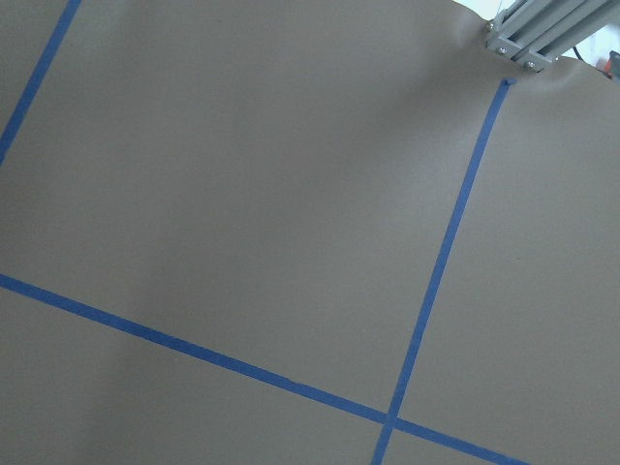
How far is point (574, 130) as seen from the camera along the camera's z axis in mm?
462

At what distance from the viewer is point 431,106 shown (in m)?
0.44

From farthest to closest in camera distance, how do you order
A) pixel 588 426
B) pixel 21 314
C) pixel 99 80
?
pixel 588 426
pixel 99 80
pixel 21 314

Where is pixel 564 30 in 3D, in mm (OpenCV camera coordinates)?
(222, -179, 393)

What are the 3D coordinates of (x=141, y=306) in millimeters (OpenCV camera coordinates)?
(-144, 61, 386)

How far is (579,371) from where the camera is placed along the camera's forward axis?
17.44 inches

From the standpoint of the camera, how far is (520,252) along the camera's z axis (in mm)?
443

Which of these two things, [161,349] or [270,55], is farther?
[270,55]

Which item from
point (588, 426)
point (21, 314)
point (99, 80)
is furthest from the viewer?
point (588, 426)

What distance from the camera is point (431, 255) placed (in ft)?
1.41

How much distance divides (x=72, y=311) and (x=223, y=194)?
160 mm

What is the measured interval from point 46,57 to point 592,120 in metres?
0.53

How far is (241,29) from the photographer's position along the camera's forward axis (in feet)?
1.37

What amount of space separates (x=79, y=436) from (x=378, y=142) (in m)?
0.36

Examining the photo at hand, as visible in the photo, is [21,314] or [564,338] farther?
[564,338]

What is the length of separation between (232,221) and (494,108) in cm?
28.2

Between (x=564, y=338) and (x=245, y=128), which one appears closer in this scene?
(x=245, y=128)

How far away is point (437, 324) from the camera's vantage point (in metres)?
0.42

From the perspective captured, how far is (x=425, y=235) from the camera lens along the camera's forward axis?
0.43 m

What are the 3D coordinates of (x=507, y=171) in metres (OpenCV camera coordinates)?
(0.195, -0.063, 0.447)

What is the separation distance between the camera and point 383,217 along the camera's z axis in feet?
1.39

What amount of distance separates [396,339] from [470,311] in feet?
0.26

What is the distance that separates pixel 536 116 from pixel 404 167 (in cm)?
15.2
